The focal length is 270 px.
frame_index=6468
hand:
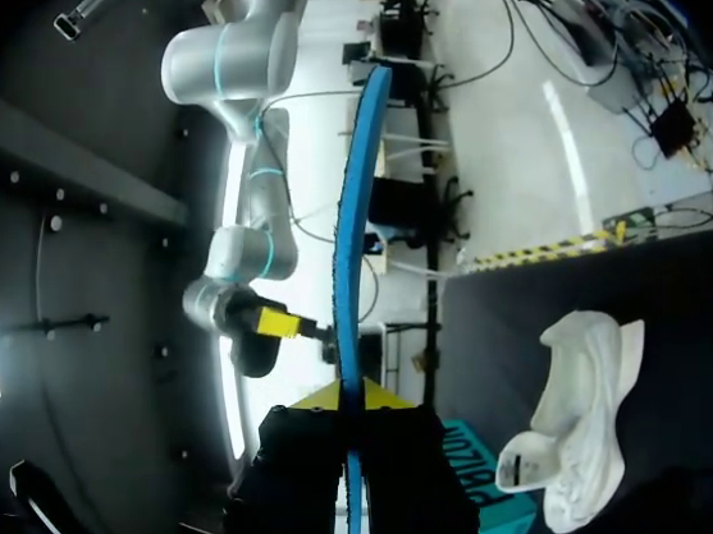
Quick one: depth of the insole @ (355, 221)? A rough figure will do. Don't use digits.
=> Eight centimetres
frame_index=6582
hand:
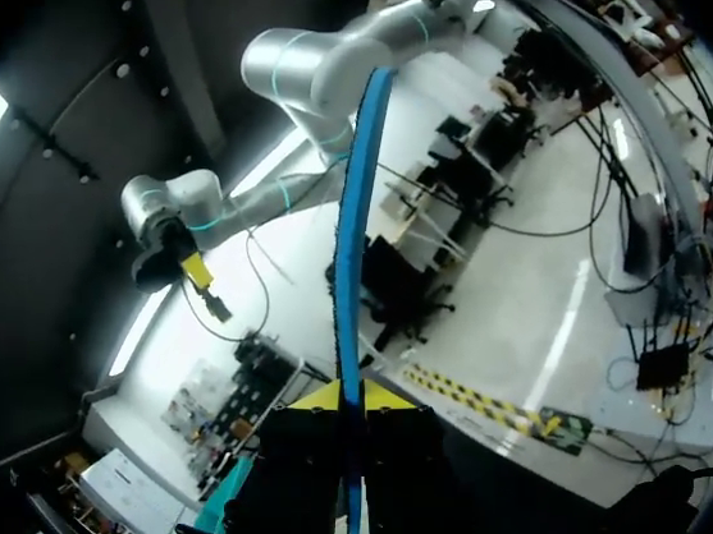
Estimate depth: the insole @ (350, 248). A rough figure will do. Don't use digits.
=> Eight centimetres
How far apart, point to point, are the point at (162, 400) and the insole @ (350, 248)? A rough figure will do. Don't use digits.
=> Three hundred ninety-six centimetres
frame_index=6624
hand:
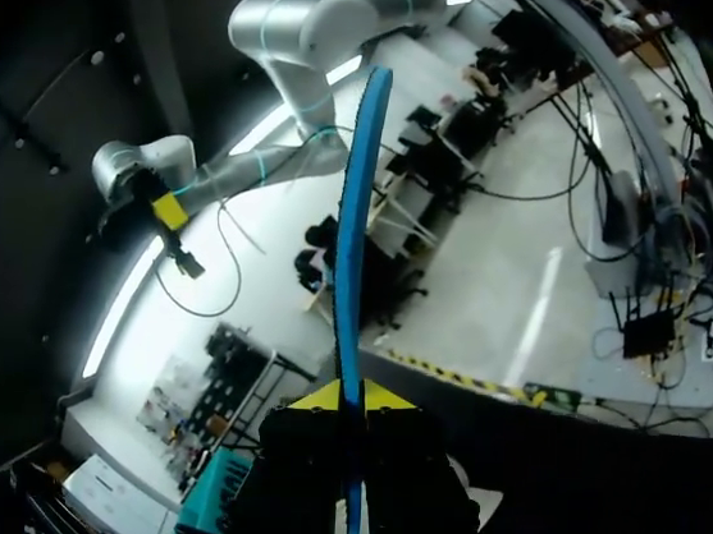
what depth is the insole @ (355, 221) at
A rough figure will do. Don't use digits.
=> Eight centimetres
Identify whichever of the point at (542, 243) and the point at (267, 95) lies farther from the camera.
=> The point at (267, 95)
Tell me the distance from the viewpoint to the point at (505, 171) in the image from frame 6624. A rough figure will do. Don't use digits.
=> Two hundred forty-three centimetres
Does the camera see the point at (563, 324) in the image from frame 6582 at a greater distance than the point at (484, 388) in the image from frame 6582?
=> No
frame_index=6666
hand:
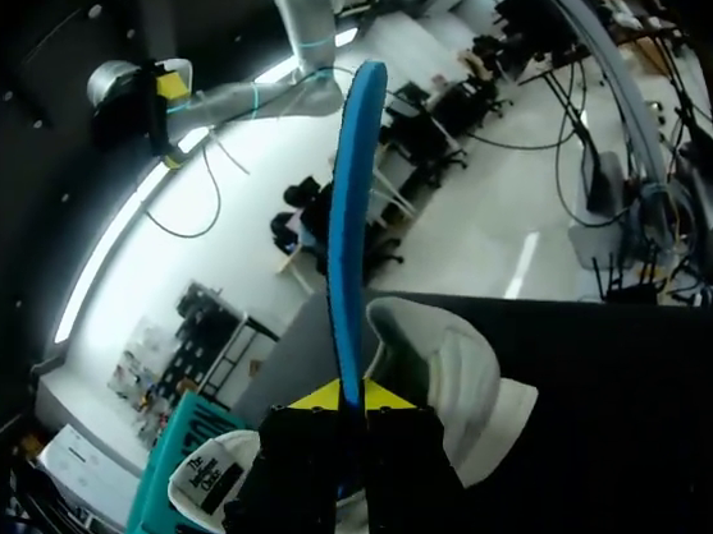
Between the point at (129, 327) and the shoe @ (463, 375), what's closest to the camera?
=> The shoe @ (463, 375)
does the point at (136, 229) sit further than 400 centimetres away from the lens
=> No
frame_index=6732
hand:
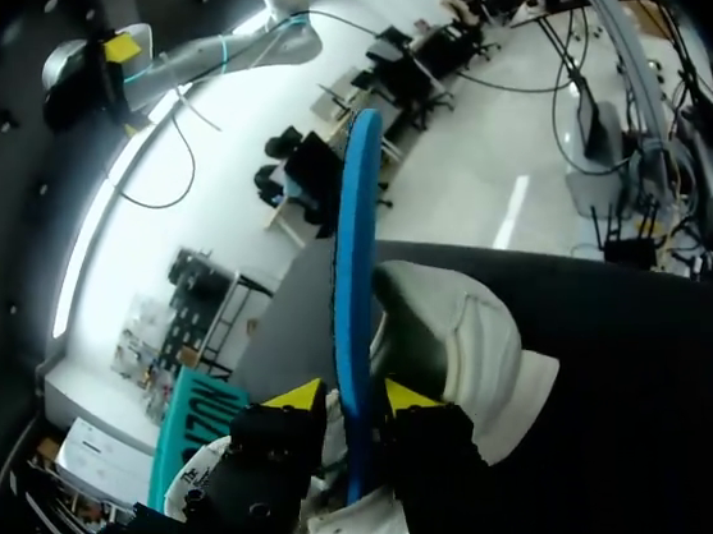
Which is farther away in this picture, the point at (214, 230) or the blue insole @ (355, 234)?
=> The point at (214, 230)
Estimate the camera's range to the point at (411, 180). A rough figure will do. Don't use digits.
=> Two hundred twenty-six centimetres
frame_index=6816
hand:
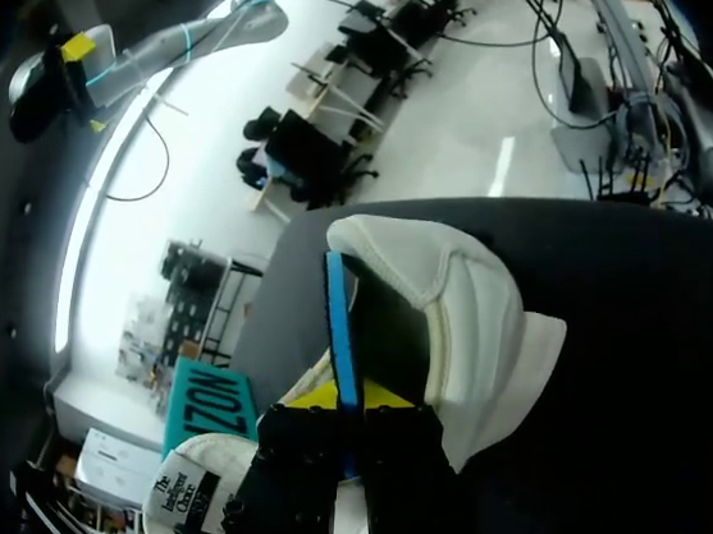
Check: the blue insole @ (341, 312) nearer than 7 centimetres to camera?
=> No
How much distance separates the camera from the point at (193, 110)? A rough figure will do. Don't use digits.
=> Two hundred thirty centimetres
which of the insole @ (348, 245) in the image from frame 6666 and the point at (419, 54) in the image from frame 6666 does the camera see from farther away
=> The point at (419, 54) in the image from frame 6666
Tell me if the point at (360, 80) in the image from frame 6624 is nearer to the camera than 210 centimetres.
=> No
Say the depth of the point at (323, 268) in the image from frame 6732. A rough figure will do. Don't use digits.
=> Fifty-three centimetres
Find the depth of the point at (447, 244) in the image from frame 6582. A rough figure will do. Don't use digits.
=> Three hundred ten centimetres
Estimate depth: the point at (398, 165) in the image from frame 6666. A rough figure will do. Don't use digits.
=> Three hundred fifty-six centimetres
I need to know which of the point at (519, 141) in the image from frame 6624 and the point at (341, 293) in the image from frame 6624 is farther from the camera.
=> The point at (519, 141) in the image from frame 6624
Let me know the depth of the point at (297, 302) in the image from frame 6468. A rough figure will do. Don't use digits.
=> Three hundred twenty centimetres
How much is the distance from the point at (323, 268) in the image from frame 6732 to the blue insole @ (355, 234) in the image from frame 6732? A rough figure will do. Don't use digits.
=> Forty-six centimetres
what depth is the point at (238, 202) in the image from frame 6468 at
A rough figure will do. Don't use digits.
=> Three hundred sixteen centimetres
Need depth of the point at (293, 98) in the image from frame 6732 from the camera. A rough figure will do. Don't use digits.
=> Two hundred eighty-four centimetres
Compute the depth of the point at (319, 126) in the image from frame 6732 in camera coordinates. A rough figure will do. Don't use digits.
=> Three hundred two centimetres
